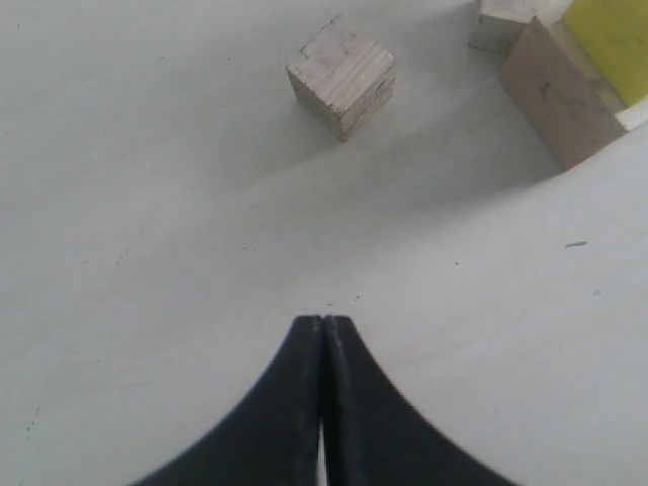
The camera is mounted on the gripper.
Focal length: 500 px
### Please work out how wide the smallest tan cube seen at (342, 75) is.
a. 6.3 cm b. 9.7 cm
a

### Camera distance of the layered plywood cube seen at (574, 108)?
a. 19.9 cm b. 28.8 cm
b

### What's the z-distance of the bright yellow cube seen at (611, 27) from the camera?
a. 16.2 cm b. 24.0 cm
b

